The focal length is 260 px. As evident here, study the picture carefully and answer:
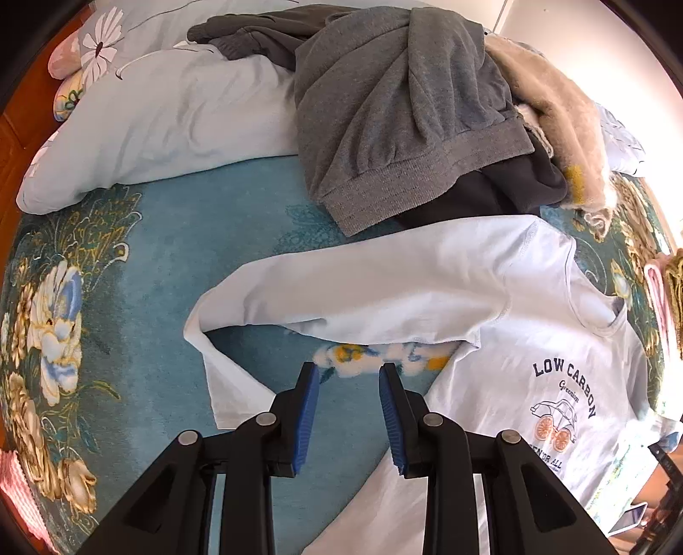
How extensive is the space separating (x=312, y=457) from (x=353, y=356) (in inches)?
3.75

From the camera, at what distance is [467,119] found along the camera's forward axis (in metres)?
0.193

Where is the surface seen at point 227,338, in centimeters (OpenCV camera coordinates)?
(-10.2, 3.5, 21.1)

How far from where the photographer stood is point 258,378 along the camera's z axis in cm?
20.7

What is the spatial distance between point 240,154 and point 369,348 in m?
0.250

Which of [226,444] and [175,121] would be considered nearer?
[226,444]

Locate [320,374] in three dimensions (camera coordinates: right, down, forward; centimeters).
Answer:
(-2.0, 6.4, 21.4)

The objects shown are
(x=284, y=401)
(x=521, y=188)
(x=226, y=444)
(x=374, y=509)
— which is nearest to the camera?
(x=226, y=444)

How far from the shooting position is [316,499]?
0.172 meters

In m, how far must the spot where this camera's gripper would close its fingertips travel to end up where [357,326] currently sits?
0.078

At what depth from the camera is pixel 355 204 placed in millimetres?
212

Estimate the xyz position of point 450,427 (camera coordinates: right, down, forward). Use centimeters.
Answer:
(3.3, 4.0, 7.1)

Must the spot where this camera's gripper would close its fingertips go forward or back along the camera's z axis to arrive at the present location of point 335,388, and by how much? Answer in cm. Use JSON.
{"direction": "forward", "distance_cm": 8.1}

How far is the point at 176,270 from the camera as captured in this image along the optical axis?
8.67 inches

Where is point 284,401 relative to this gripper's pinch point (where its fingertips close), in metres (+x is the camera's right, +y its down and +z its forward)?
(-0.022, 0.002, -0.042)

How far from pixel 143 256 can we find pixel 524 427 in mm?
434

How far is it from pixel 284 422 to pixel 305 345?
14.3 cm

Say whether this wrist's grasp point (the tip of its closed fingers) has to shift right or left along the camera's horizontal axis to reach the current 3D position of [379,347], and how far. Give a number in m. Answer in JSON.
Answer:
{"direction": "right", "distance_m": 0.030}

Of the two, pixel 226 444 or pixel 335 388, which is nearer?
pixel 226 444

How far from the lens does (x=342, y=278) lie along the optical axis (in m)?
0.218

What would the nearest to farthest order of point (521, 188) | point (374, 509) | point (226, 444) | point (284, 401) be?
1. point (226, 444)
2. point (284, 401)
3. point (374, 509)
4. point (521, 188)

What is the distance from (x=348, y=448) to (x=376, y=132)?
0.850 ft

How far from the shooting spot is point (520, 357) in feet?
0.693

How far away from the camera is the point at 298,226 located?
0.243 m

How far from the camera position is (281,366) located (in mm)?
213

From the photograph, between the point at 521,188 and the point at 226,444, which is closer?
the point at 226,444

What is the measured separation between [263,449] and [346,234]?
191 mm
